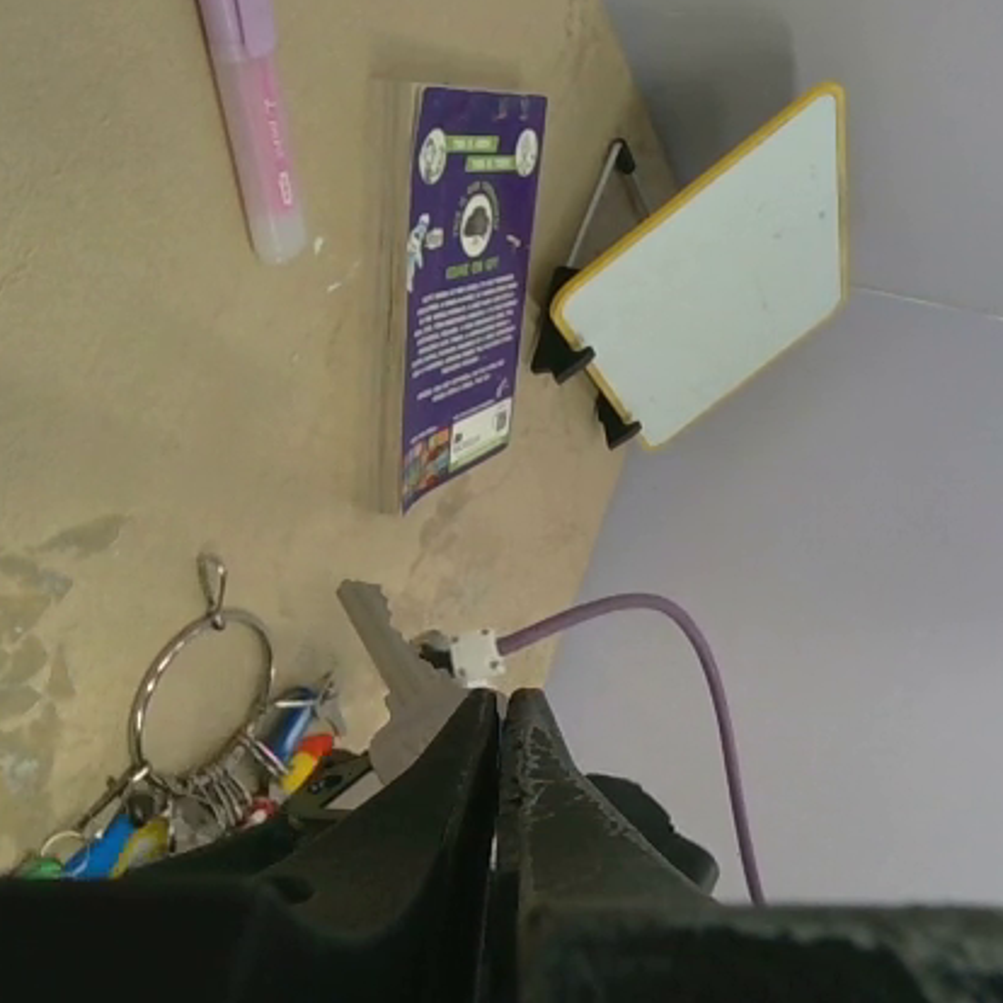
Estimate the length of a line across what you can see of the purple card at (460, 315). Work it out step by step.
Actual size: about 19.3 cm
Opposite edges: (445, 479), (482, 91)
Size in the image = sqrt((482 - 445)^2 + (479 - 91)^2) = 390 px
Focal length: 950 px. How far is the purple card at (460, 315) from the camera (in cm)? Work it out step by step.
Depth = focal length * actual size / size in the image = 950 * 19.3 / 390 = 47.0 cm
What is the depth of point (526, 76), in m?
0.50
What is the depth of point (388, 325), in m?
0.43
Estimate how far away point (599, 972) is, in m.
0.03
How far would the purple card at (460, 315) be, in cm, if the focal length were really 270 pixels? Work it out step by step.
Depth = focal length * actual size / size in the image = 270 * 19.3 / 390 = 13.4 cm
